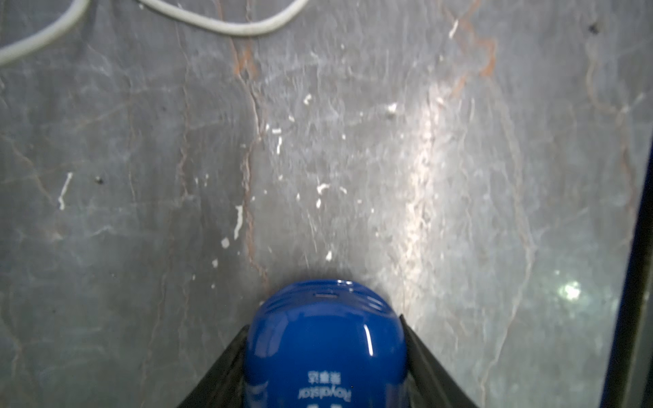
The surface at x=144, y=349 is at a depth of 101 millimetres.
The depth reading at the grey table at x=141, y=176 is 96 millimetres.
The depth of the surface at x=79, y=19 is 92 millimetres.
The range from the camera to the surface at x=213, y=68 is 94 millimetres.
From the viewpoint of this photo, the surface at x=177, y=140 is 95 millimetres away.
